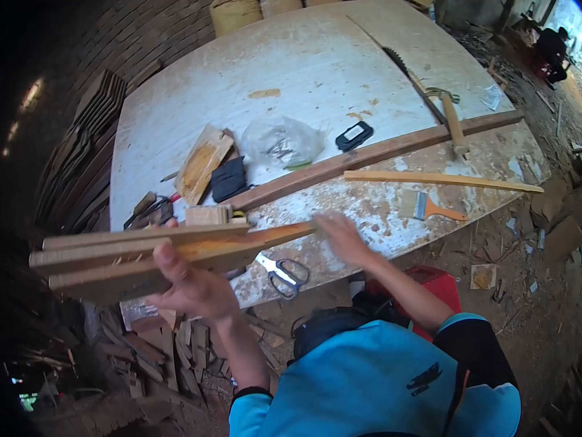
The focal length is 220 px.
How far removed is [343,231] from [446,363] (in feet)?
1.02

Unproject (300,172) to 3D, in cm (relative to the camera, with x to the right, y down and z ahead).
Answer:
(2.1, -10.7, 51.8)

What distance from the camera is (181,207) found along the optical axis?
0.63 m

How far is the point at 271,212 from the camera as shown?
1.864 feet

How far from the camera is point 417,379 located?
0.17 m

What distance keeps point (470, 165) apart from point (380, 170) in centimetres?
29.5

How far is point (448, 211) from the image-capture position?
1.520 feet

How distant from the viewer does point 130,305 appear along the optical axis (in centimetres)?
66.6

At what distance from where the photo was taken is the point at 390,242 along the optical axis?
48.5 cm

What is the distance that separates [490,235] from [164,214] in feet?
5.99

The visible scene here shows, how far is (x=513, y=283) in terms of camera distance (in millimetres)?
994

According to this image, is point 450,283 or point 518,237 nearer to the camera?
point 450,283

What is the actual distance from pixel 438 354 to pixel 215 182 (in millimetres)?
586

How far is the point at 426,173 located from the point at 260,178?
440 mm

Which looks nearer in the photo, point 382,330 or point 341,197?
point 382,330

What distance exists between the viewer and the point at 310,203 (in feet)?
1.80

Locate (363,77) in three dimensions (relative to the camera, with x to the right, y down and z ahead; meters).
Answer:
(0.232, -0.483, 0.619)

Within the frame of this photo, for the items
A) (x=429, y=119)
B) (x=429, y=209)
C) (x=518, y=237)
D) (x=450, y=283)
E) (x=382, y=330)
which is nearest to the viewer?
(x=382, y=330)

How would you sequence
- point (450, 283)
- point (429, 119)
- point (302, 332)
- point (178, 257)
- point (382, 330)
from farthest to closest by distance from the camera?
point (450, 283)
point (429, 119)
point (302, 332)
point (382, 330)
point (178, 257)

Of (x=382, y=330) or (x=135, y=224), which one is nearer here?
(x=382, y=330)

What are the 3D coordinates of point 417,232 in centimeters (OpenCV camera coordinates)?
(30.5, 3.1, 47.7)

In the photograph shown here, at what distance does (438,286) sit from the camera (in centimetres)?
63.8

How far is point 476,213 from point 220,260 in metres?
0.62
